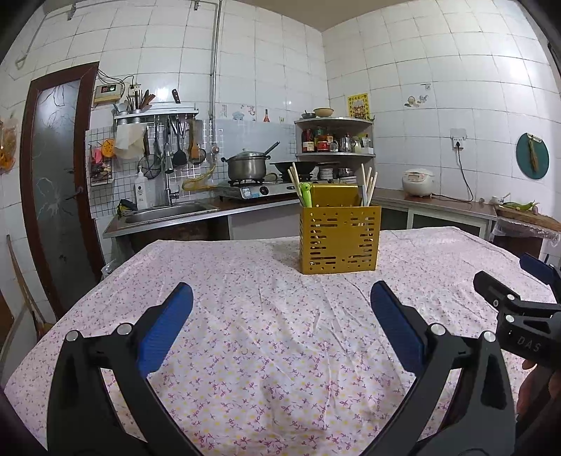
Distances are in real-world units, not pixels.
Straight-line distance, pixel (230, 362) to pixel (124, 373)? 7.5 inches.
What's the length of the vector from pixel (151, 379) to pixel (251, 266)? 11.7 inches.
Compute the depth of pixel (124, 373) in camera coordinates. 1.6 inches.
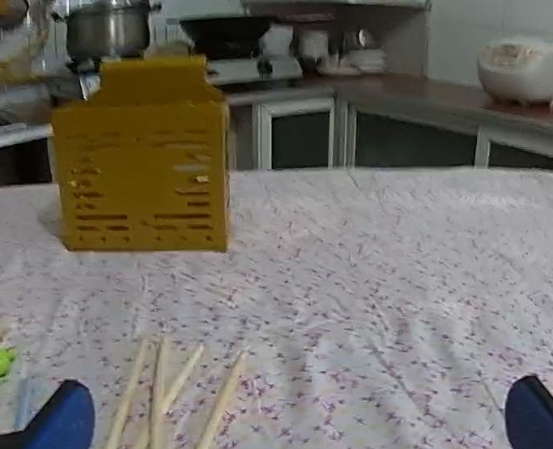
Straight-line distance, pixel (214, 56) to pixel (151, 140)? 47.0 inches.
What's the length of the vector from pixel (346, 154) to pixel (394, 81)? 14.9 inches.
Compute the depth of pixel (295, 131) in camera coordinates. 59.4 inches.
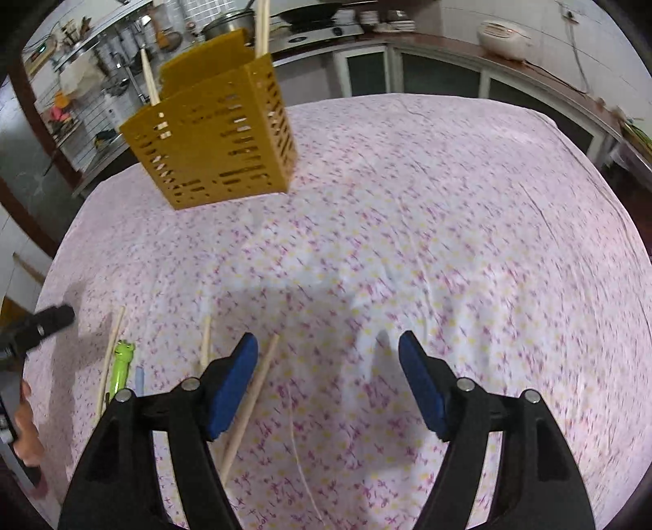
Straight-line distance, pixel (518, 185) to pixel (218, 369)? 11.5 inches.
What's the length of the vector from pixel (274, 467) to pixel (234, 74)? 10.5 inches.
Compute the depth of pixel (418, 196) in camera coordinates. 8.0 inches.
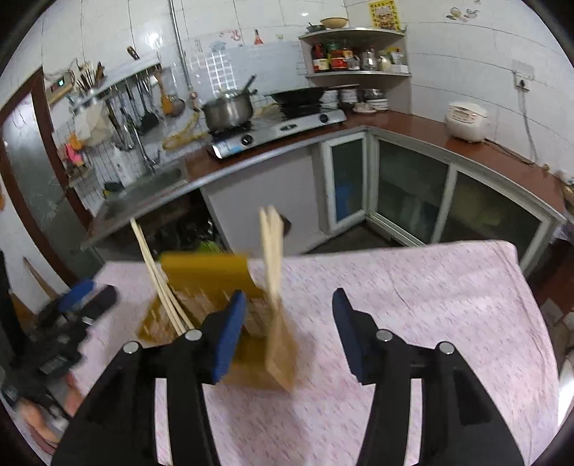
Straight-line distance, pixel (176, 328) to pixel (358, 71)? 60.2 inches.
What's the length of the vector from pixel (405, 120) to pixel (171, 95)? 55.0 inches.
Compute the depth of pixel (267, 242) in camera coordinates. 6.7 inches.
